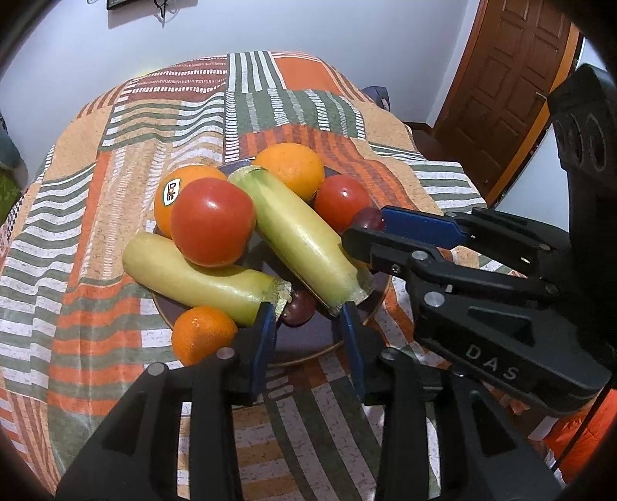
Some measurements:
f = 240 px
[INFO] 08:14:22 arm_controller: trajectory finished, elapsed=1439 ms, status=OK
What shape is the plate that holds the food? Round
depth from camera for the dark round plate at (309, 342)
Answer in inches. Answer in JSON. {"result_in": 5.3}
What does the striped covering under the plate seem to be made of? Woven fabric
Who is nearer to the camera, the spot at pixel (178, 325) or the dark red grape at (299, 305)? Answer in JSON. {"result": "spot at pixel (178, 325)"}
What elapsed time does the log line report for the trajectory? The log line reports an elapsed time of 1439 ms.
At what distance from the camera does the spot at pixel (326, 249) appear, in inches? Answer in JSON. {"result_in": 5.3}
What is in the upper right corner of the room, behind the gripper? It is a brown door.
